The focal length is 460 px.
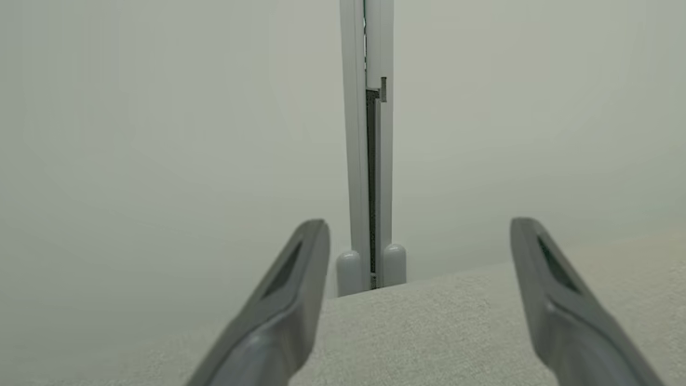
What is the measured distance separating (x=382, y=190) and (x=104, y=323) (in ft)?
1.396

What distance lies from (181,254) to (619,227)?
794 mm

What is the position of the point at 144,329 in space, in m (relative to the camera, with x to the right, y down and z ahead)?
(-0.274, 0.193, 0.698)

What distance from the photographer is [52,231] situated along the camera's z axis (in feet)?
2.054

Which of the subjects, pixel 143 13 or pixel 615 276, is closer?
pixel 615 276

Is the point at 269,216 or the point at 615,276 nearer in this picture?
the point at 615,276

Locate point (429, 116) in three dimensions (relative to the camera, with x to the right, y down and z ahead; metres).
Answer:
(0.130, -0.116, 0.679)

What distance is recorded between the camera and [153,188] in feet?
2.083

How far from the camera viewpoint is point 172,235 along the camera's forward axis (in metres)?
0.662

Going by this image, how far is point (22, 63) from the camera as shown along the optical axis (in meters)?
0.556

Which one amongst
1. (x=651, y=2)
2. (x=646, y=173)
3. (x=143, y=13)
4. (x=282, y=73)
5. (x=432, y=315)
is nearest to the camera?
(x=432, y=315)

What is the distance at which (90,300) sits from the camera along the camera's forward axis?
66.9 centimetres

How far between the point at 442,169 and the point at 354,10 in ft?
0.885

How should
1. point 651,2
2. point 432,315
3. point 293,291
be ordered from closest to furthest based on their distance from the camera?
1. point 293,291
2. point 432,315
3. point 651,2

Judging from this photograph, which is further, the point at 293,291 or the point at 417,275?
the point at 417,275

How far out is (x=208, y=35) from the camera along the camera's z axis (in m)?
0.583

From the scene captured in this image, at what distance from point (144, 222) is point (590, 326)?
25.57 inches

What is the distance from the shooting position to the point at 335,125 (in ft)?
2.157

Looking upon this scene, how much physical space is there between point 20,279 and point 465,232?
0.624 metres

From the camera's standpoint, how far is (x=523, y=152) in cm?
73.6

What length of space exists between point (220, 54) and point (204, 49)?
0.018 meters

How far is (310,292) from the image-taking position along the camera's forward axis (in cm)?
8.6

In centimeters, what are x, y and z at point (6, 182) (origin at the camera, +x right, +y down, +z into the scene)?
(-38.4, -1.2, 59.6)
